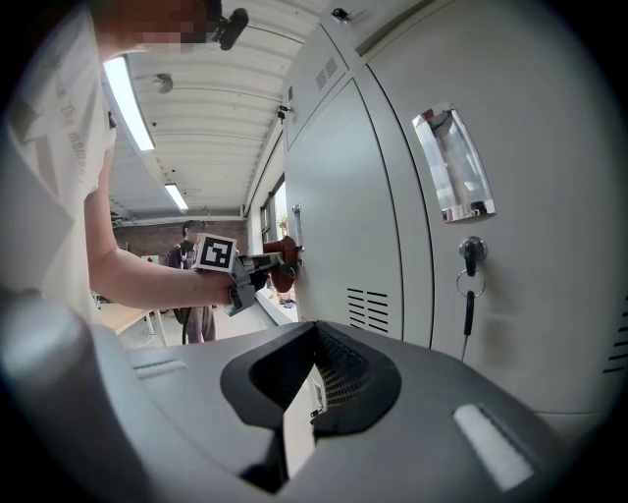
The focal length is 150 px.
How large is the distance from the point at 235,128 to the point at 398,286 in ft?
7.973

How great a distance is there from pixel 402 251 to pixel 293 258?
256mm

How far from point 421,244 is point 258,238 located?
3.696 meters

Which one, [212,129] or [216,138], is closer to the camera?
[212,129]

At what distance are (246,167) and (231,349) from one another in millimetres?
3061

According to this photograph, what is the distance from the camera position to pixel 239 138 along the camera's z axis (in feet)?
5.540

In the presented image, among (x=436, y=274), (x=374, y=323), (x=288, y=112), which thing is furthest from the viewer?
(x=288, y=112)

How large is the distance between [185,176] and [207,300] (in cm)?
324.9

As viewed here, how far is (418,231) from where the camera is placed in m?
0.121

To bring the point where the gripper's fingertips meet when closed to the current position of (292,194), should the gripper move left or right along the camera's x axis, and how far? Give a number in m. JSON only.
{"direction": "left", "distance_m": 0.051}

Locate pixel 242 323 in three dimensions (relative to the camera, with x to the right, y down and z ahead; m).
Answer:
(-1.541, 1.559, 2.737)

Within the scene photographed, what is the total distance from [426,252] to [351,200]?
0.114 m

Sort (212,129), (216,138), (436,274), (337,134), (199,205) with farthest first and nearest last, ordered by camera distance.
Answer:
(199,205) > (216,138) > (212,129) > (337,134) > (436,274)

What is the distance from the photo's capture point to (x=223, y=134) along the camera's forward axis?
60.30 inches

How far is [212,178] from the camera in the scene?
7.856ft

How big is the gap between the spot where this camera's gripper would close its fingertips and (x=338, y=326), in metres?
0.024

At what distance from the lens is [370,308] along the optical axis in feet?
0.576

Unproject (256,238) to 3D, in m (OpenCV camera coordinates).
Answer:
(-1.458, -0.270, 3.465)

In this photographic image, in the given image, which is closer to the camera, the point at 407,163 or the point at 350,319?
the point at 407,163

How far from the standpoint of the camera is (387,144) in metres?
0.135

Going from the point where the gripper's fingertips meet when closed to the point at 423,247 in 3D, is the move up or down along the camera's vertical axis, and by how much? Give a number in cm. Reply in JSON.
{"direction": "up", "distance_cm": 5.5}

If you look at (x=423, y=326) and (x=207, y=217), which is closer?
(x=423, y=326)

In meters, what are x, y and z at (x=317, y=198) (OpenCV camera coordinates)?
(0.002, -0.091, 0.261)

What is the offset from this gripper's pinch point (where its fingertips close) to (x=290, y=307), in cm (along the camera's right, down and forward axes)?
(-39.1, 84.8, 210.8)

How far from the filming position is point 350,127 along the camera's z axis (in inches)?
6.85

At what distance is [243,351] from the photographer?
6.1 cm

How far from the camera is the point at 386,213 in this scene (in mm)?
149
